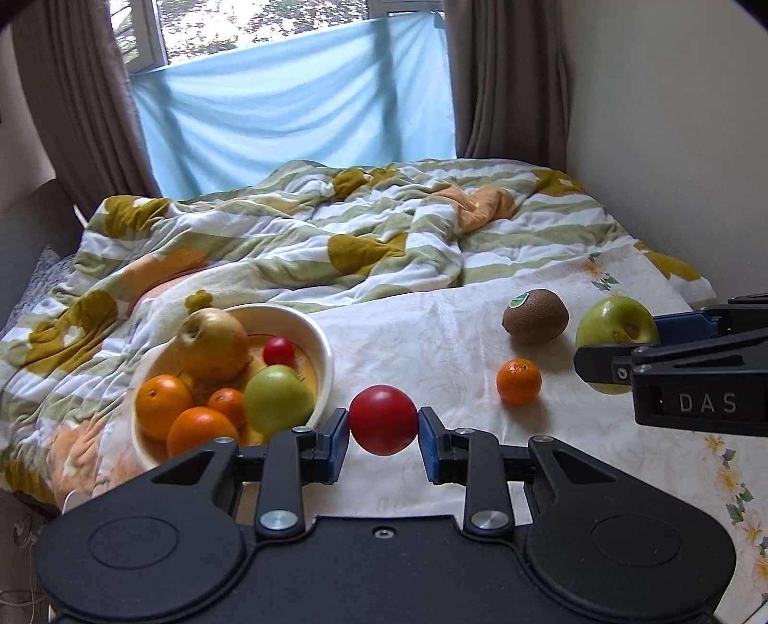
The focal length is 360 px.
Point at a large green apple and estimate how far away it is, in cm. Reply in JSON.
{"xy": [614, 319], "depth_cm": 16.0}
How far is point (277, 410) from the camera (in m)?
0.24
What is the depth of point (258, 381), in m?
0.24
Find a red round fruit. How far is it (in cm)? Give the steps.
Position in the image: (278, 349)
Endpoints: (262, 350), (295, 352)
Apparent size = √((295 - 262)² + (352 - 350)²) = 33 px
Real size ≈ 2.9 cm
Distance from the camera = focal length · real size / apparent size = 360 · 2.9 / 33 = 31.6 cm
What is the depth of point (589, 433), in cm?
24.1
